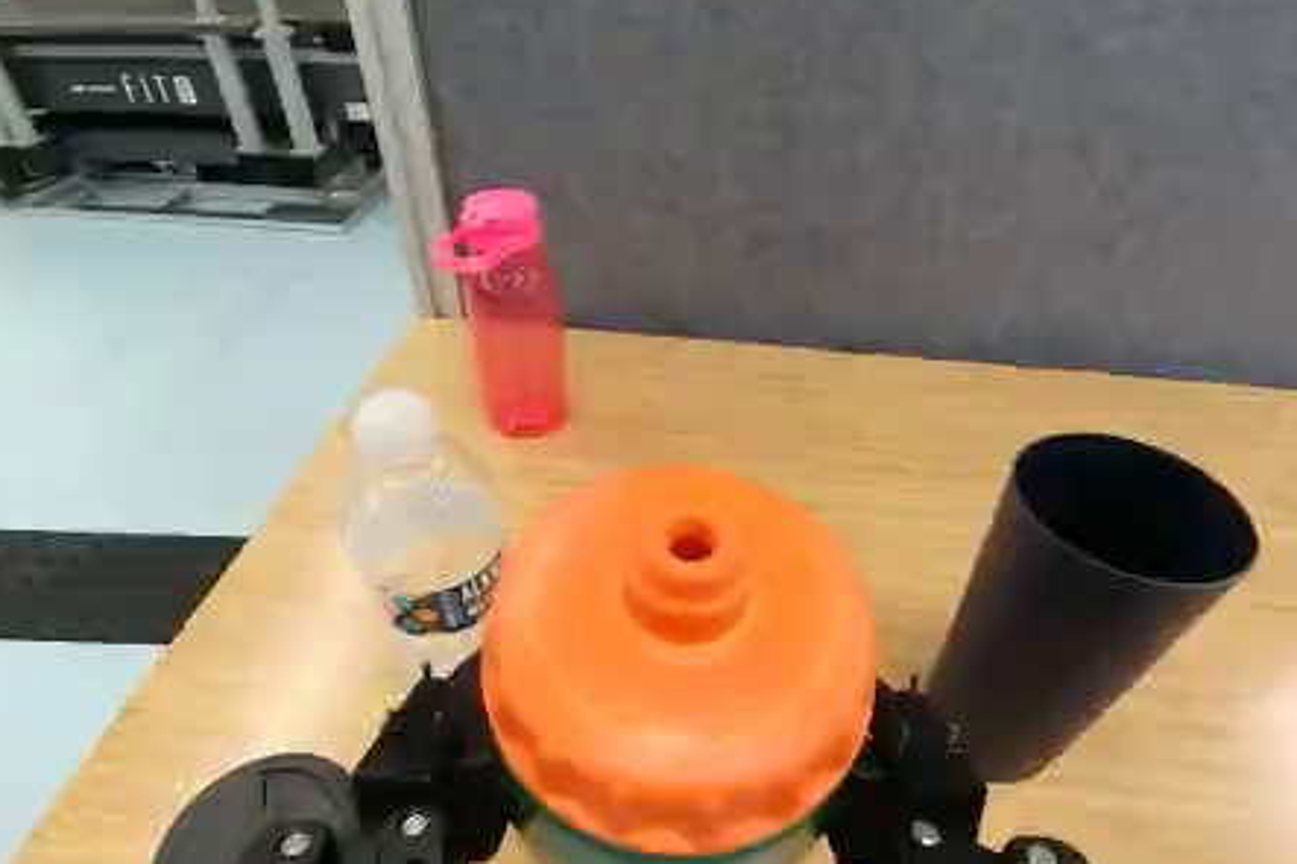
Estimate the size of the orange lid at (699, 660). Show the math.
True size ≈ 6.5 cm
Edges: (484, 660), (876, 660)
Apparent size = 876 - 484 = 392 px
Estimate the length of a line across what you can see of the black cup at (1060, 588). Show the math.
True size ≈ 8.2 cm
Edges: (992, 519), (1142, 671)
Apparent size = √((1142 - 992)² + (671 - 519)²) = 214 px
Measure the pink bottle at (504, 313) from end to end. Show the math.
True size ≈ 17.0 cm
Edges: (476, 194), (533, 433)
Apparent size = √((533 - 476)² + (433 - 194)²) = 246 px
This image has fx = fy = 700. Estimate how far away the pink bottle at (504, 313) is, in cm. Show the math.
Depth = focal length · true size / apparent size = 700 · 17.0 / 246 = 48.4 cm
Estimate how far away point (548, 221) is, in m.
0.628
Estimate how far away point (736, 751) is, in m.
0.101
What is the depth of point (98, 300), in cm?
208.1
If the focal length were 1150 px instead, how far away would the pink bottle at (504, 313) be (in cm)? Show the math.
Depth = focal length · true size / apparent size = 1150 · 17.0 / 246 = 79.5 cm
